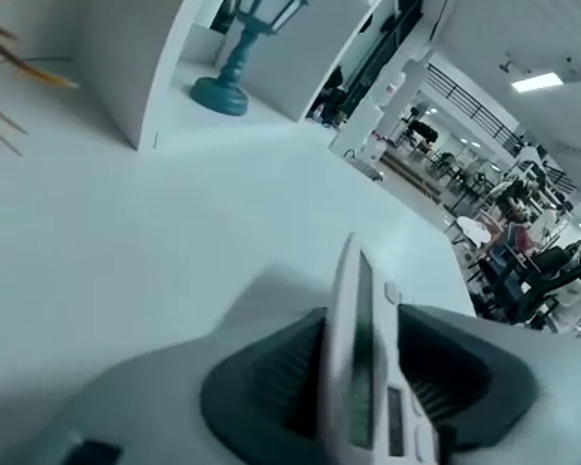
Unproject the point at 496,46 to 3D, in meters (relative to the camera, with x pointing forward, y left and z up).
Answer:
(1.676, -2.831, 2.720)

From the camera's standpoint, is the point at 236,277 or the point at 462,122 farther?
the point at 462,122

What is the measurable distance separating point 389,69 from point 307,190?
2.39m

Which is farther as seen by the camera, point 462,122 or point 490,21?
point 462,122

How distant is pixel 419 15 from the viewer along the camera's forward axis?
2072 mm

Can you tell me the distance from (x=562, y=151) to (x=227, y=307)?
5930 mm

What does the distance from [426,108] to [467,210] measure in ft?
7.64

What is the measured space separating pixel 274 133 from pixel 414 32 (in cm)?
389.0

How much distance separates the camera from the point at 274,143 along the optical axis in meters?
0.29

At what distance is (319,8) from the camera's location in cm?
26.1

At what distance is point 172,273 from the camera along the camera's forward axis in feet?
0.40

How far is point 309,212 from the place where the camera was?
21.8cm

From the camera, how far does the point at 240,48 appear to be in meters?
0.22

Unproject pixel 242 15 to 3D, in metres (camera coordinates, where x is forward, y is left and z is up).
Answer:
(0.186, 0.069, 0.227)

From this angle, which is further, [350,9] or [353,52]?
[353,52]

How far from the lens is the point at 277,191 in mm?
217

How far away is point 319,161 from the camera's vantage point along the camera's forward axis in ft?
1.06
